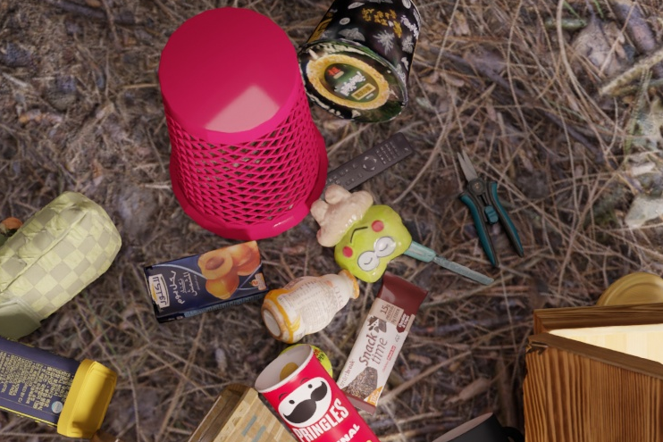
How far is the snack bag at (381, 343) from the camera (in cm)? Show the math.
Endpoints: (408, 281), (353, 404)
True size ≈ 15.4 cm
Size in the image = √((408 − 353)² + (404 − 281)²) = 135 px
Focal length ≈ 820 px
Distance = focal length × true size ÷ size in the image = 820 × 15.4 ÷ 135 = 93.5 cm
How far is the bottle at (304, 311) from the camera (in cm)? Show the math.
Endpoints: (265, 326), (357, 282)
True size ≈ 11.4 cm
Size in the image = √((357 − 265)² + (326 − 282)²) = 102 px
Distance = focal length × true size ÷ size in the image = 820 × 11.4 ÷ 102 = 91.6 cm
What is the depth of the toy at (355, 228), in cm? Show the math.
Endpoints: (327, 186), (398, 256)
True size ≈ 11.3 cm
Size in the image = √((398 − 327)² + (256 − 186)²) = 100 px
Distance = focal length × true size ÷ size in the image = 820 × 11.3 ÷ 100 = 92.7 cm
